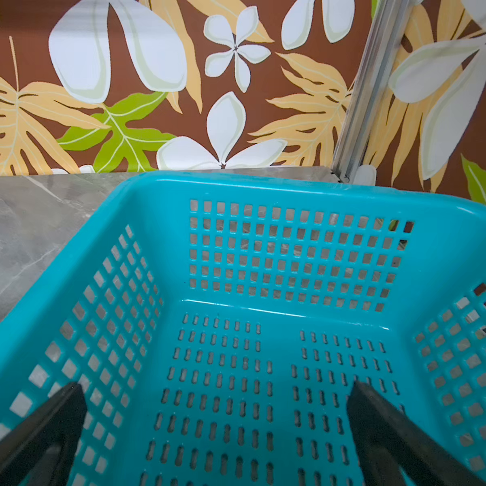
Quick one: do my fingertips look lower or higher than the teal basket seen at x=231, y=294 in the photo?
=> lower
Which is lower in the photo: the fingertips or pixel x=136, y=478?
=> pixel x=136, y=478
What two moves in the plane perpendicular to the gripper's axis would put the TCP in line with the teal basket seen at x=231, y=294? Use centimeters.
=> 1.3 to the right, 5.7 down
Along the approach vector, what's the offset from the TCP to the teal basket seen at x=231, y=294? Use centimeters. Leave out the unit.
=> 13.2
